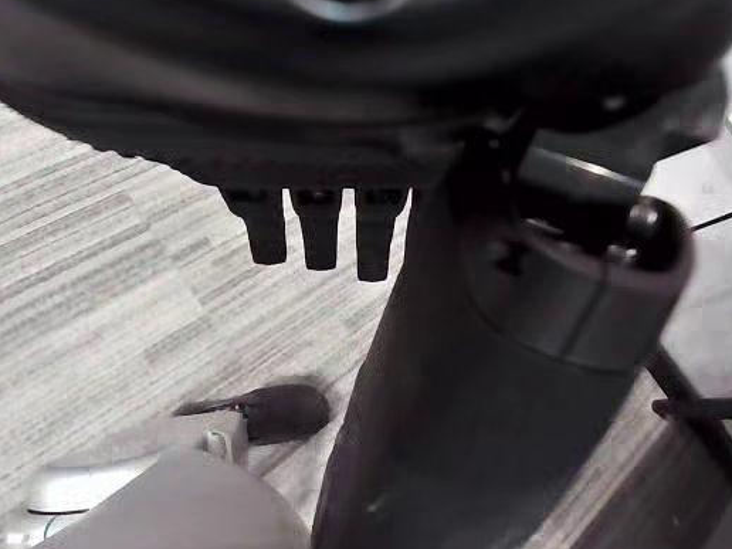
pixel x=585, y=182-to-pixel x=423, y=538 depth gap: 2.9 centimeters
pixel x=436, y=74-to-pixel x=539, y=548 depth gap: 56.6 centimeters
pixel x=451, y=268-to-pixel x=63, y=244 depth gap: 48.1 centimeters
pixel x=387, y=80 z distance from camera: 4.7 centimeters
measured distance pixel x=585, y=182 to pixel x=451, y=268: 2.0 centimeters
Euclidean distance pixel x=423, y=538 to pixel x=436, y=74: 8.2 centimeters
